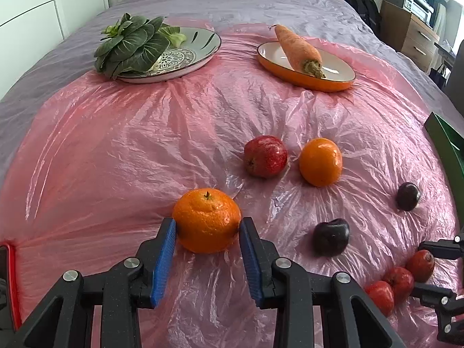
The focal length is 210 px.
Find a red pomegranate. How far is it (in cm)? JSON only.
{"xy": [265, 156], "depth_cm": 15.3}
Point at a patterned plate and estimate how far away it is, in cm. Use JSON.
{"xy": [190, 49], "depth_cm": 33.4}
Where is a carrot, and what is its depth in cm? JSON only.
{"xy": [298, 47], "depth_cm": 24.6}
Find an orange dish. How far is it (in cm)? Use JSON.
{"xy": [320, 84], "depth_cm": 23.3}
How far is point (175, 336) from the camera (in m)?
0.09
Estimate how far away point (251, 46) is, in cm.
32.5
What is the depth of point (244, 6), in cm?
55.8
